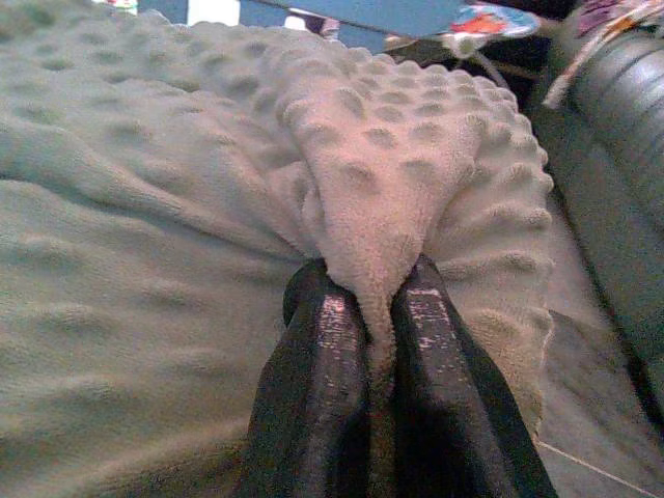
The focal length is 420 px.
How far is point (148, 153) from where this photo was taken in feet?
0.37

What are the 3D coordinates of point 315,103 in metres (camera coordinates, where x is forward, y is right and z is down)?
(0.124, -0.005, -0.042)

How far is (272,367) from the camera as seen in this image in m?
0.07

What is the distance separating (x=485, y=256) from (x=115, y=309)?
0.09 meters

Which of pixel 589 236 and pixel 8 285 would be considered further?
pixel 589 236

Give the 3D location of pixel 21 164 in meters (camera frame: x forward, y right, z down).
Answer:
(0.103, -0.077, -0.020)

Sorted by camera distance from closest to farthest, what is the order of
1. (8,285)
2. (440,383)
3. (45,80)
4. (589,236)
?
(440,383), (8,285), (45,80), (589,236)

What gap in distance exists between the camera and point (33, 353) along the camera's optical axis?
0.08 meters

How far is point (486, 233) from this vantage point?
0.12 m

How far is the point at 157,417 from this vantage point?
7.6 centimetres

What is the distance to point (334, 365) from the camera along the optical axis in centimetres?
6.1

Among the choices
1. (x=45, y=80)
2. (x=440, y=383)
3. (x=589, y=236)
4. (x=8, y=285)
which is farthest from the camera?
(x=589, y=236)

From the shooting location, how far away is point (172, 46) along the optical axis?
17.3cm

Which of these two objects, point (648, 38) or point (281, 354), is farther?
point (648, 38)

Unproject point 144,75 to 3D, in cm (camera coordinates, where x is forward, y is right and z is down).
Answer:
(15.9, -7.2, -6.5)

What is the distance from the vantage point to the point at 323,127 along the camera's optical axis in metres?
0.11

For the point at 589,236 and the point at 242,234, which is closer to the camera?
the point at 242,234

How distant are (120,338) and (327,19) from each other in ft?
1.05

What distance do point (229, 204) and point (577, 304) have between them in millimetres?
930

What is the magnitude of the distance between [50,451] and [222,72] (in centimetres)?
13.4

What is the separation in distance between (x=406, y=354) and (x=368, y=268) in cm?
1.6

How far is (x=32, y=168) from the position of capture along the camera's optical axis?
0.10m

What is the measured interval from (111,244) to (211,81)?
0.279 ft
